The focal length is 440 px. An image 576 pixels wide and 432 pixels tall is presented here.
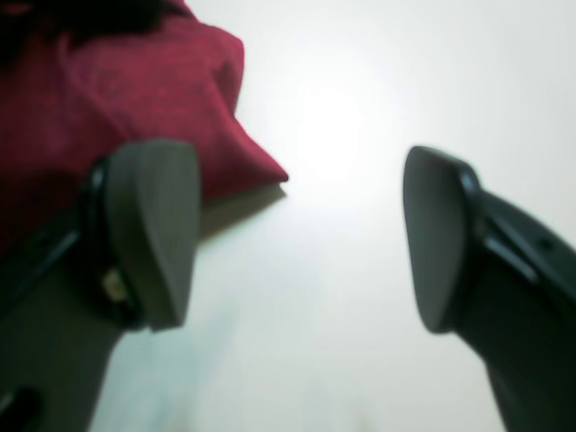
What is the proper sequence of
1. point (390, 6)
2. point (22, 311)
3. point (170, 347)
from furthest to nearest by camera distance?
point (390, 6) > point (170, 347) > point (22, 311)

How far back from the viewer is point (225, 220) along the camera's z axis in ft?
0.683

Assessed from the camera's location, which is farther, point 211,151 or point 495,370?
point 211,151

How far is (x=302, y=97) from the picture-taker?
0.234m

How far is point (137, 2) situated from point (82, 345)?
0.574 feet

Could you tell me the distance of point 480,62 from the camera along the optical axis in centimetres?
23.9

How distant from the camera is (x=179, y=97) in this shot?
0.198m

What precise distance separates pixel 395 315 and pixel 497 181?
8.4 centimetres

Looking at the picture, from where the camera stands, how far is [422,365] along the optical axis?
0.597ft

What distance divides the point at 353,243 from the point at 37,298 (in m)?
0.152

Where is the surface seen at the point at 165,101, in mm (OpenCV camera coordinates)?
(-54, -51, 197)

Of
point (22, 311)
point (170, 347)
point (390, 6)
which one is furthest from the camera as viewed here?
point (390, 6)

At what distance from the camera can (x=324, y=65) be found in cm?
24.1

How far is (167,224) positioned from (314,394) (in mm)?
117

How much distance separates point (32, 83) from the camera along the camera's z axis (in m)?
0.202

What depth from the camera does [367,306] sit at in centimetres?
19.2

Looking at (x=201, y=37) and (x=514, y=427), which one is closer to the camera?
(x=514, y=427)

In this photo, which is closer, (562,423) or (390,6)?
(562,423)

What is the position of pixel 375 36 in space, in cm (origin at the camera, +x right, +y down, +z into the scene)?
(5.0, -10.2, 24.9)

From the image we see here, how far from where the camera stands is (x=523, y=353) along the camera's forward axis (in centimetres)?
7.1

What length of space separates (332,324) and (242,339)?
38 millimetres

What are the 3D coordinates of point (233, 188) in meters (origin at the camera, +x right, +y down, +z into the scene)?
(-0.025, -0.013, 0.205)
